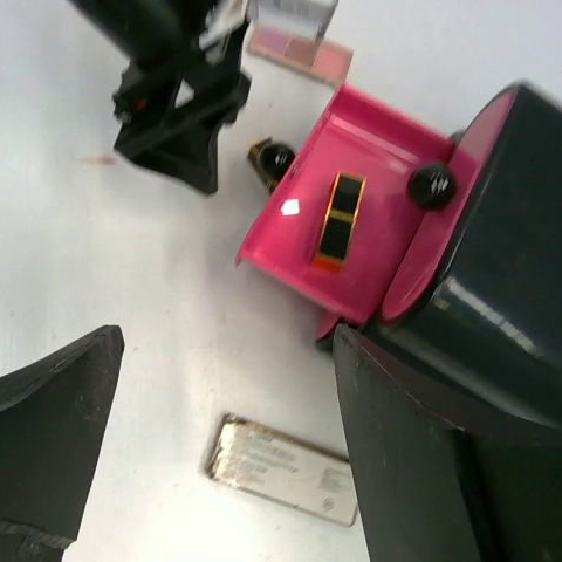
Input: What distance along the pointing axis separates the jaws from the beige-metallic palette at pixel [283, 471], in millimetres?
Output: 38
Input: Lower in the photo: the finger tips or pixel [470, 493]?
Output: pixel [470, 493]
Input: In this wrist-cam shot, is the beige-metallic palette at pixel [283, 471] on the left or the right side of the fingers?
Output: right
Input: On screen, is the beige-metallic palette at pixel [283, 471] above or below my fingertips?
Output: below
